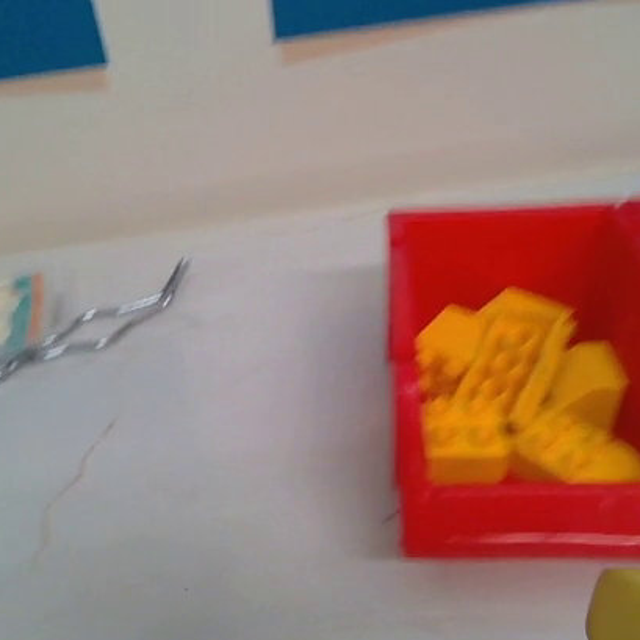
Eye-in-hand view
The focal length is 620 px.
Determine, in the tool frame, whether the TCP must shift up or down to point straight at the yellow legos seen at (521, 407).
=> Down
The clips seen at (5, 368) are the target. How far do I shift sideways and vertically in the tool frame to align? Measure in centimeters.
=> Left: 17.2 centimeters, down: 9.3 centimeters
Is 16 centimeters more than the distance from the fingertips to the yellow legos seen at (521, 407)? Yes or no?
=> No
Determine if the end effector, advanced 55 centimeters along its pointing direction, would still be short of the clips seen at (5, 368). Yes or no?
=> No
